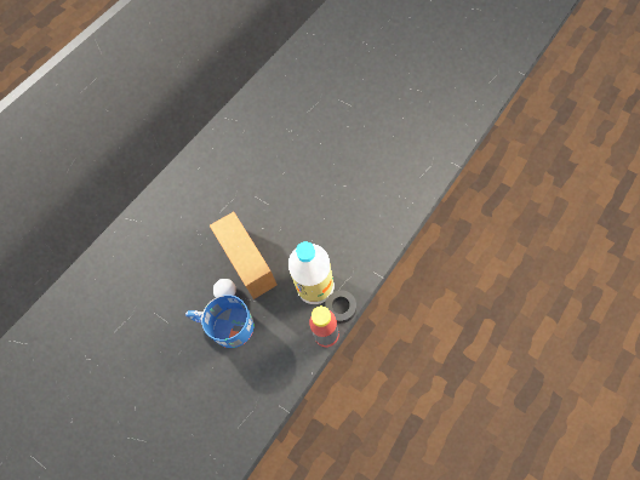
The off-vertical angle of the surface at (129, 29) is 0°.
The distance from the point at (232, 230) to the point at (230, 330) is 176 mm.
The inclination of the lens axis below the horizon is 67°.
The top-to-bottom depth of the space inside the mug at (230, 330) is 67 mm.
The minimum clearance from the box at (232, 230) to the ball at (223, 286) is 15 mm.
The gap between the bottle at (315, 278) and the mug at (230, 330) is 89 mm.
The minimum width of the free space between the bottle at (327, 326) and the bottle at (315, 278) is 37 mm.
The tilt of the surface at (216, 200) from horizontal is 0°.
